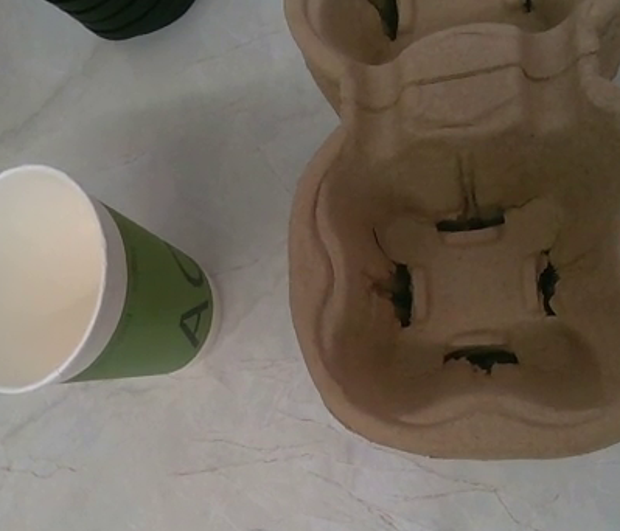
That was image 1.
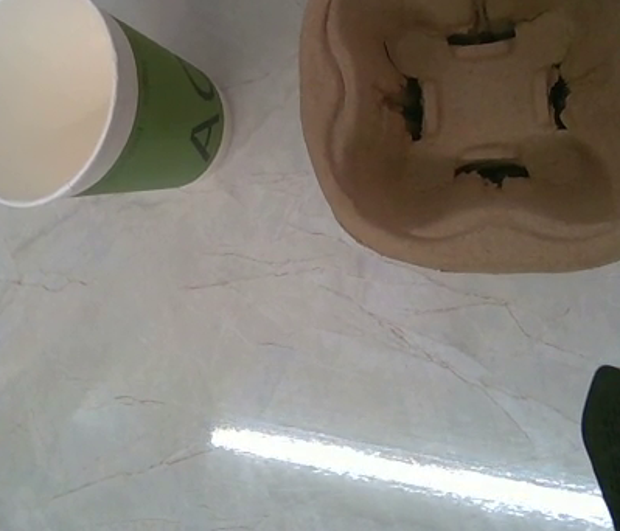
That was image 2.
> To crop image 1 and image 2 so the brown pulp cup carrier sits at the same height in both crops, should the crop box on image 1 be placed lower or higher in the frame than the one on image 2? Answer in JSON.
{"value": "lower"}
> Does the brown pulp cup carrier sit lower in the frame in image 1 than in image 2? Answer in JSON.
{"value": "yes"}
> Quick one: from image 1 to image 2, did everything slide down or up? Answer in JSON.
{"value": "up"}
